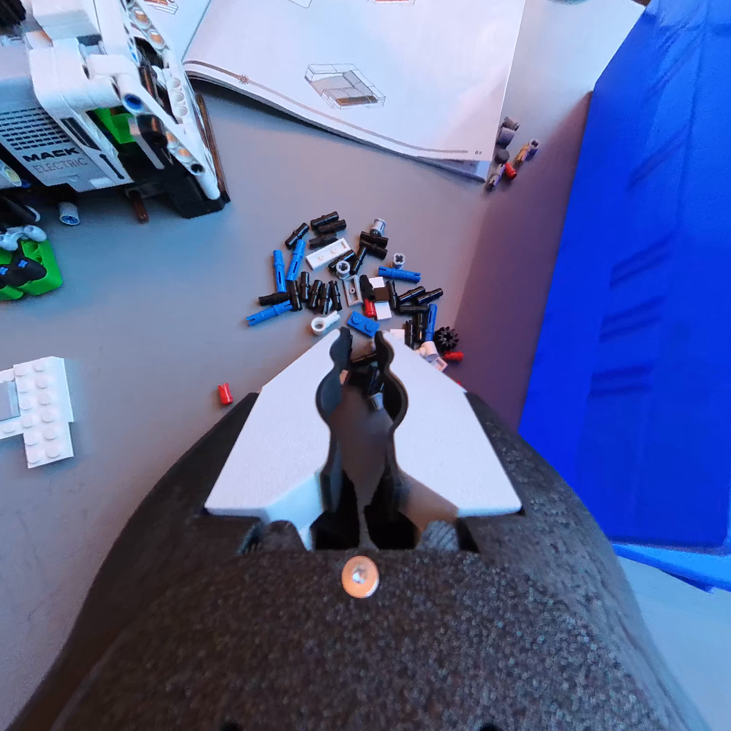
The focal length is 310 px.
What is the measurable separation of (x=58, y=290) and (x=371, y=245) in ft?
0.53

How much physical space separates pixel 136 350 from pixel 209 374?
0.04 meters

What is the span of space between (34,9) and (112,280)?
0.313ft

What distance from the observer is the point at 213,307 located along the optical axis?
6.35 inches

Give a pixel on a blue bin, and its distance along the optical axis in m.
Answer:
(652, 276), 0.104 m

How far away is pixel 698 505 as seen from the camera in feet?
0.22

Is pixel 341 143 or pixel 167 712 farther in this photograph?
pixel 341 143

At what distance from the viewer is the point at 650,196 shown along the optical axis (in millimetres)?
118

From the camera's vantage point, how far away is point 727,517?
6.2 centimetres

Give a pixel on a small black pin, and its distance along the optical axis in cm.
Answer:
(361, 357), 15.9 cm

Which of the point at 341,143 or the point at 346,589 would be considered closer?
the point at 346,589

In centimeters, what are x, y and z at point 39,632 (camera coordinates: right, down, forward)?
(-13.8, 11.3, 13.0)

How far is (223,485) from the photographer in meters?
0.07

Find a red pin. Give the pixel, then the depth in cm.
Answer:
(225, 393), 14.9 cm

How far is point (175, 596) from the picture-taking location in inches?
1.87

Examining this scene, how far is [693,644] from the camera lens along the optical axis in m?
0.15

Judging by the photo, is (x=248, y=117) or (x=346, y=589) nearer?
(x=346, y=589)

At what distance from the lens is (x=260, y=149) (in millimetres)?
179

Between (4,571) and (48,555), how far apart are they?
0.02m

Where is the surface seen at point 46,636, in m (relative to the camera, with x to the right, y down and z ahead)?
(-0.135, 0.115, 0.130)
